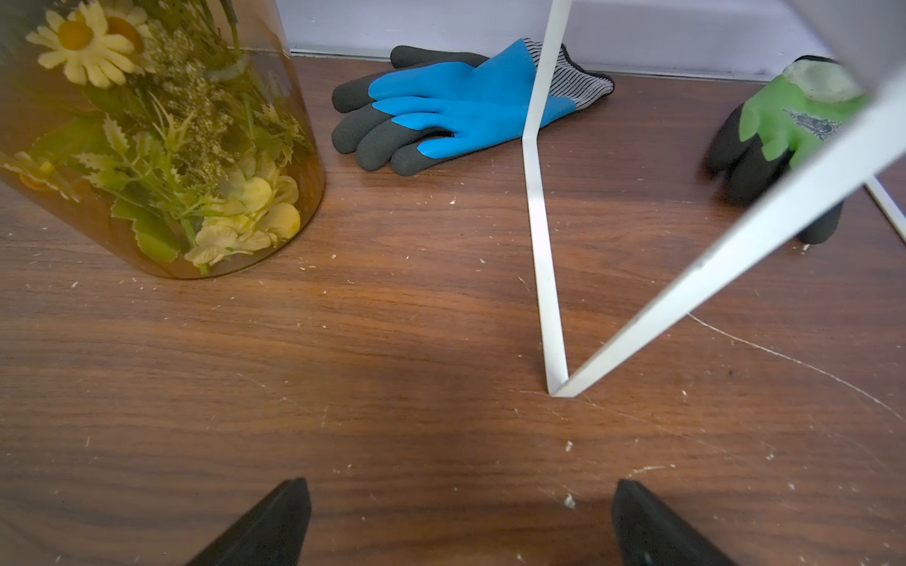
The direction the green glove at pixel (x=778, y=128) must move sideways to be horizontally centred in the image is left.
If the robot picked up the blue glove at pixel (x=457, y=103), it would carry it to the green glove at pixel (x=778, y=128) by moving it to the right in the frame.
